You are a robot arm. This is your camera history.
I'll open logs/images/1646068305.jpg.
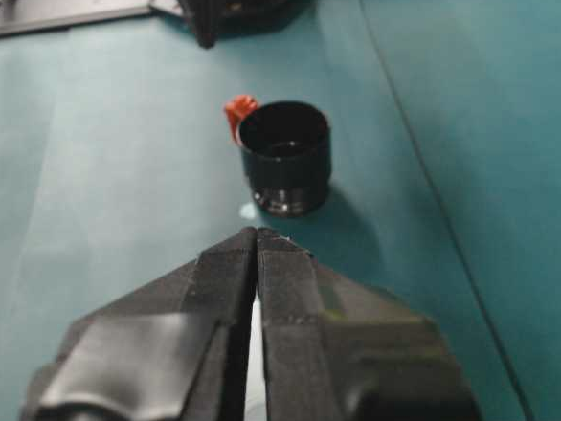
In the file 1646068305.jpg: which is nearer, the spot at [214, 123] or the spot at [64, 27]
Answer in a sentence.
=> The spot at [214, 123] is nearer.
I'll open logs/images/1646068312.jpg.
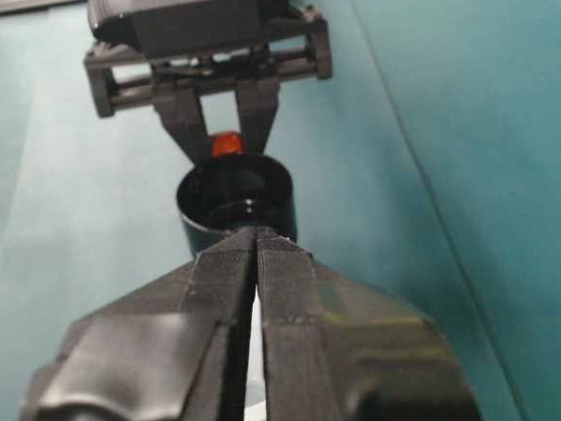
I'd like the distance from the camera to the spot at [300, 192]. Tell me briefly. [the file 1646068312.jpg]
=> Close to 50.0 cm.
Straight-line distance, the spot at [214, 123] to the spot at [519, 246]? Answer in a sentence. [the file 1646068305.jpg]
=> The distance is about 31.9 cm.
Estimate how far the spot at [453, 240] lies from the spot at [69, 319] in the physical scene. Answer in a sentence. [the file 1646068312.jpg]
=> I get 28.7 cm.
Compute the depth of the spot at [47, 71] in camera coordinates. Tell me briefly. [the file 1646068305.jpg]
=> Around 73.6 cm.
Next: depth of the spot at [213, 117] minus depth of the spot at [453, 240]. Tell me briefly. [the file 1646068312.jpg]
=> by 14.5 cm
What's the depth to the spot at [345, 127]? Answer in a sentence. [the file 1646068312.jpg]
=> Its depth is about 55.6 cm.
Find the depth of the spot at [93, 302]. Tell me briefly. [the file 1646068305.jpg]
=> Maybe 45.5 cm.
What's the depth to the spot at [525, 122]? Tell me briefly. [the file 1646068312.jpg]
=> 53.7 cm or so.
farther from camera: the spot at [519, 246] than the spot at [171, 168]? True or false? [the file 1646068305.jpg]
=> false
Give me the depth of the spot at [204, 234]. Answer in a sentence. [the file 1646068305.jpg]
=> The depth is 49.6 cm.
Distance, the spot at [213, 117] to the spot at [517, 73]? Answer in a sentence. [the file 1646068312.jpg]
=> They're about 30.1 cm apart.
